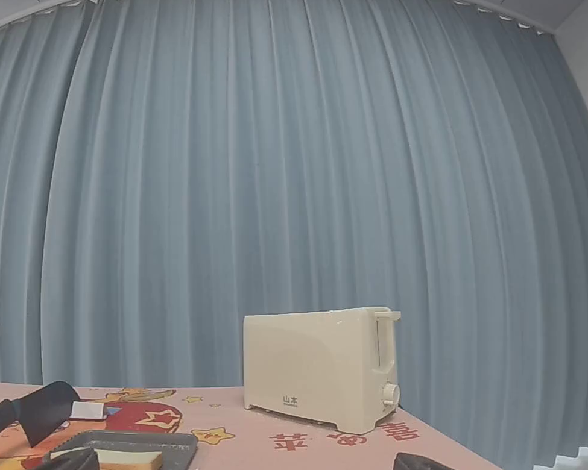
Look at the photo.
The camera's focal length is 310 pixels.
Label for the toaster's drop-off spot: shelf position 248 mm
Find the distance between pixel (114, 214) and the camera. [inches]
roughly 46.2 inches
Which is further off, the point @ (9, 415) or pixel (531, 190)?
pixel (531, 190)
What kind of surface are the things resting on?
A table with a pink patterned cover
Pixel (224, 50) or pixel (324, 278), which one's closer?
pixel (324, 278)
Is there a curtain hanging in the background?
Yes, a blue-grey curtain hangs across the background.
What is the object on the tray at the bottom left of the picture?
It is a slice of bread.
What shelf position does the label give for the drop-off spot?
248 mm
